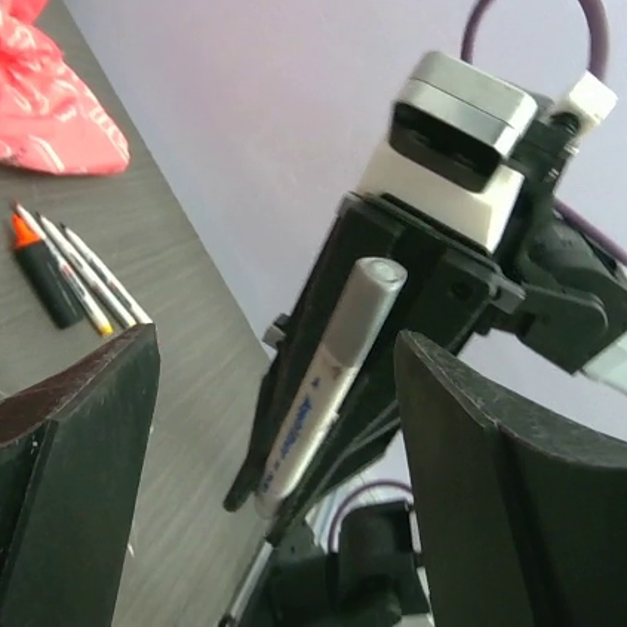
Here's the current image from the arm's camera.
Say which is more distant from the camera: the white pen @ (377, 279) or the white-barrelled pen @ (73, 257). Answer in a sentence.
I think the white-barrelled pen.
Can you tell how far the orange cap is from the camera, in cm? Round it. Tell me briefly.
Roughly 46 cm from the viewpoint.
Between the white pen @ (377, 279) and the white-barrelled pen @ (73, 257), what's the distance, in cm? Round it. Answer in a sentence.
It's about 41 cm.
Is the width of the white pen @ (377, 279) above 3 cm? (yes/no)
no
